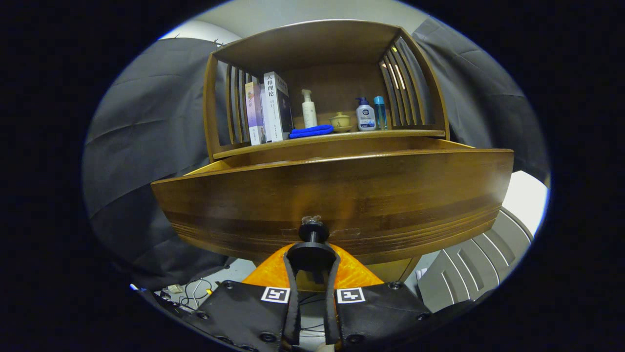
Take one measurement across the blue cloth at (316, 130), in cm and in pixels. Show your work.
Actual size ~ 13.5 cm
Opposite edges: (289, 134), (333, 128)
Size in pixels = sqrt((333 - 289)**2 + (134 - 128)**2) = 44 px
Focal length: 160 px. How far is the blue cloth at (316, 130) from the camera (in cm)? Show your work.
Distance from the camera = focal length * actual size / size in pixels = 160 * 13.5 / 44 = 49.1 cm
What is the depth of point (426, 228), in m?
0.146
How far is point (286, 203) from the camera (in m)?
0.146
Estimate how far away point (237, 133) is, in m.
0.461
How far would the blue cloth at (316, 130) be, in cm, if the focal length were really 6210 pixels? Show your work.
Distance from the camera = focal length * actual size / size in pixels = 6210 * 13.5 / 44 = 1905.3 cm
